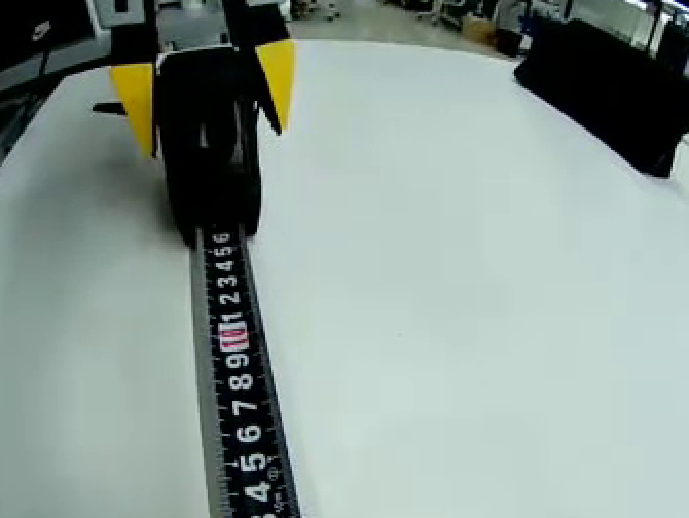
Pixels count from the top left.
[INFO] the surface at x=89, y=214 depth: 0.222 metres.
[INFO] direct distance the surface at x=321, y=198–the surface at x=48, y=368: 0.167 metres.
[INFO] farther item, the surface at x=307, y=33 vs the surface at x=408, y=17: The surface at x=408, y=17.
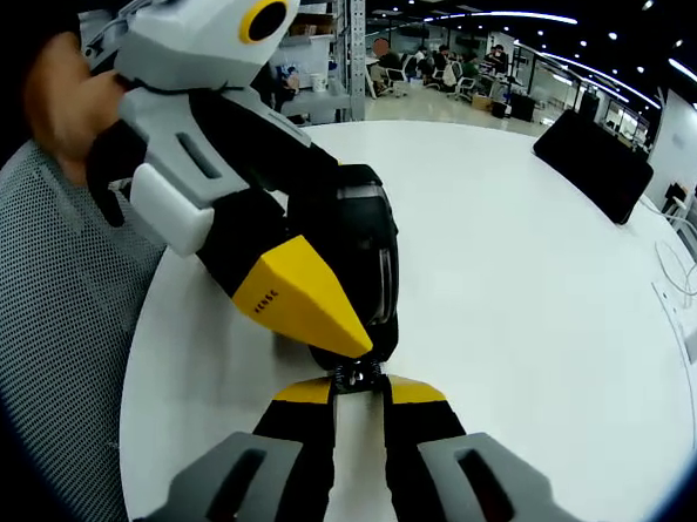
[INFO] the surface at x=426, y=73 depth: 3.746 metres.
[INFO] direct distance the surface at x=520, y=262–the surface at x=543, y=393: 0.110 metres.
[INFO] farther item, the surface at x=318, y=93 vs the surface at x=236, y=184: The surface at x=318, y=93.
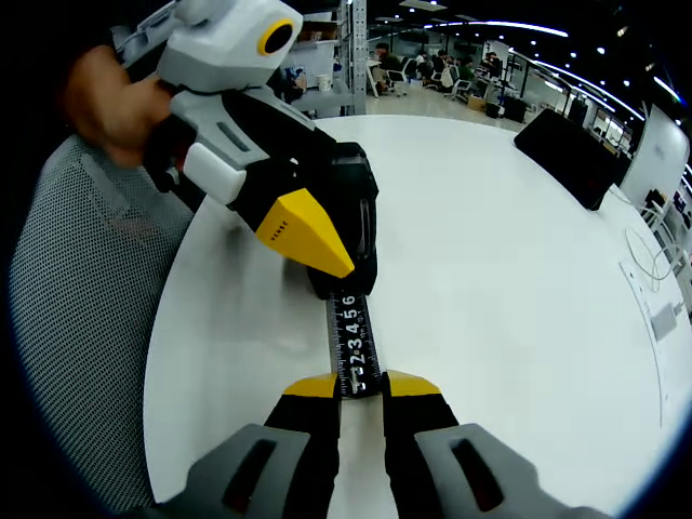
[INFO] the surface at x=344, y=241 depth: 0.125 metres.
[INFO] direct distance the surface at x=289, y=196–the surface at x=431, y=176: 0.207 metres.
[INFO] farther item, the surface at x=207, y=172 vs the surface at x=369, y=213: The surface at x=369, y=213.
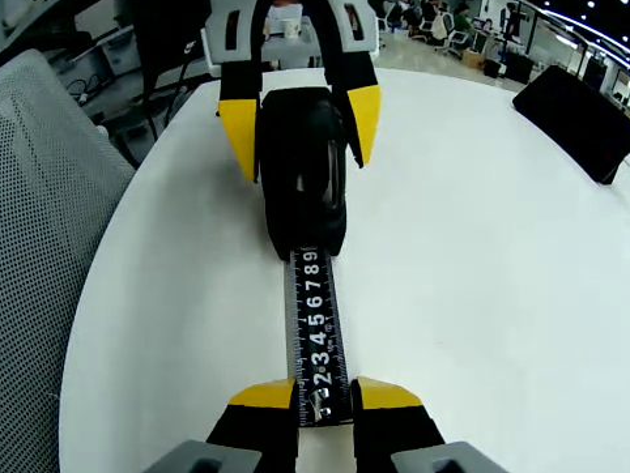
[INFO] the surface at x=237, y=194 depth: 0.210 metres.
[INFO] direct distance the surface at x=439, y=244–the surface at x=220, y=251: 0.145 metres.
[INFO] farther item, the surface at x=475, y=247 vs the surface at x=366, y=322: The surface at x=475, y=247.
